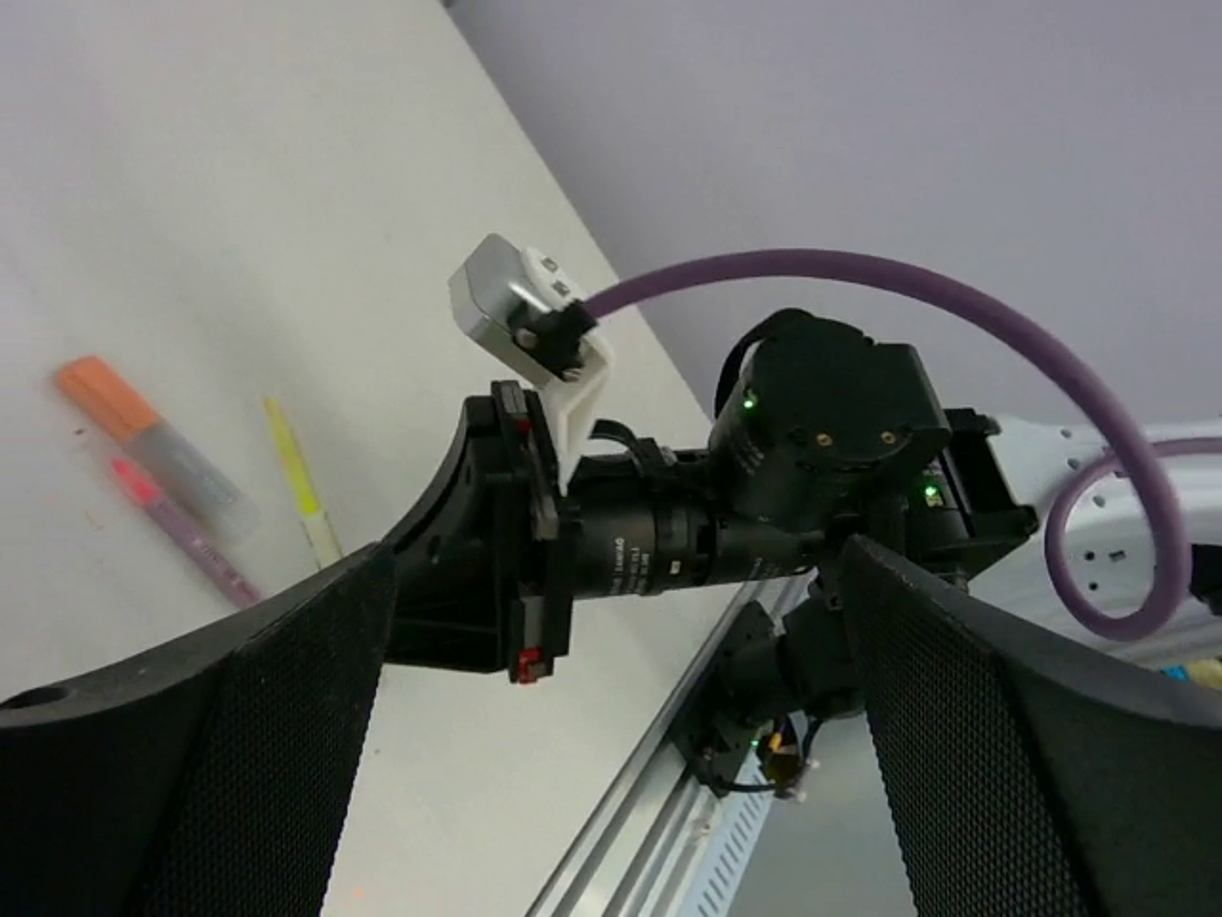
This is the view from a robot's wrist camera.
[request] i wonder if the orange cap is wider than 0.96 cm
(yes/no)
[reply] Yes.
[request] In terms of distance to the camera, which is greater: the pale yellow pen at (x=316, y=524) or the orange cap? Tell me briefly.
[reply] The pale yellow pen, it's more distant.
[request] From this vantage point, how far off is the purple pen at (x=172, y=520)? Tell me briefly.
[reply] That's 36.6 cm.
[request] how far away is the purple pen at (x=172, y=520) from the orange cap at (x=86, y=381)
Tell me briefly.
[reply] My estimate is 7.8 cm.
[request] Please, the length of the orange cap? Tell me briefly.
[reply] That's around 4.4 cm.
